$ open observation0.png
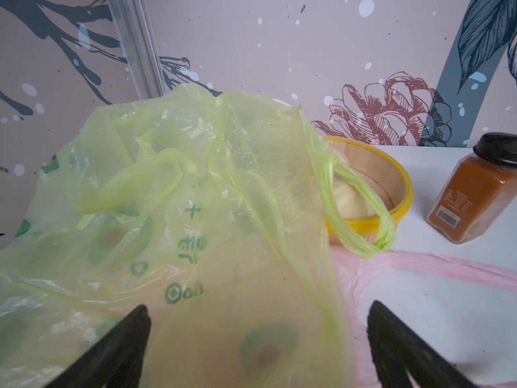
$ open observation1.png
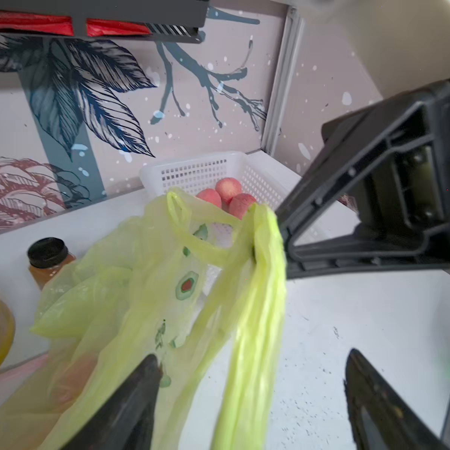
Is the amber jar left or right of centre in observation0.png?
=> right
